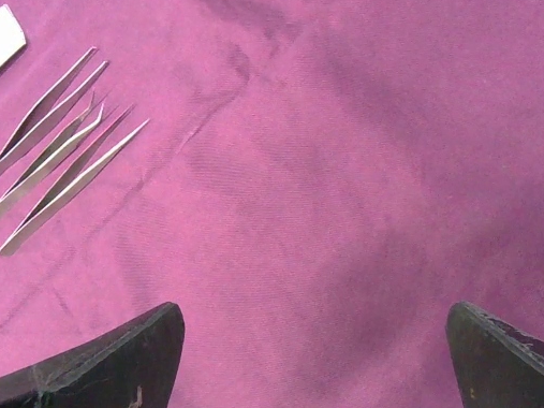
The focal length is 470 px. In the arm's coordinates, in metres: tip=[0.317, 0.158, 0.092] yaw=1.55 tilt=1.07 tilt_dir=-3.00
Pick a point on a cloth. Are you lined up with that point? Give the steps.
Cloth: pixel (408, 153)
Where the gripper would land if lowered vertically: (366, 320)
Offset right in the image ≈ 0.024 m
Offset up in the image ≈ 0.085 m
Image right, in the arm's axes = (cos(yaw), sin(yaw)) = (cos(1.55), sin(1.55)) = (0.021, 1.000)
Image up, in the arm's axes = (-sin(yaw), cos(yaw)) = (-1.000, 0.021)
Move = offset right × image right + offset up × image up = 0.024 × (0.021, 1.000) + 0.085 × (-1.000, 0.021) = (-0.084, 0.026) m
Target = tip + move = (0.317, 0.158) + (-0.084, 0.026) = (0.233, 0.184) m
Distance to move = √((-0.084)² + 0.026²) = 0.088 m
Lined up (within 0.02 m)? 0.088 ≥ 0.02, so no
